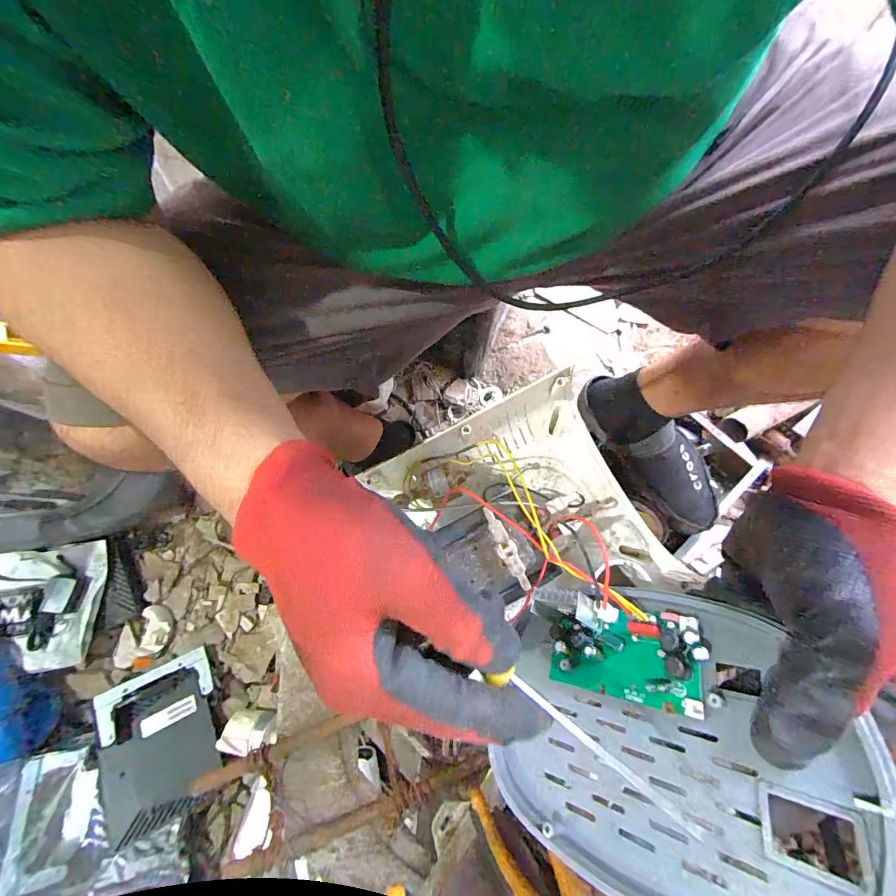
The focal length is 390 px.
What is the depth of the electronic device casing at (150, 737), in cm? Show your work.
Endpoints: (204, 648), (115, 850)
Physical size ≈ 35.7 cm
Size in pixels = √((204 - 115)² + (850 - 648)²) = 221 px
Distance = focal length · physical size / size in pixels = 390 · 35.7 / 221 = 63.0 cm
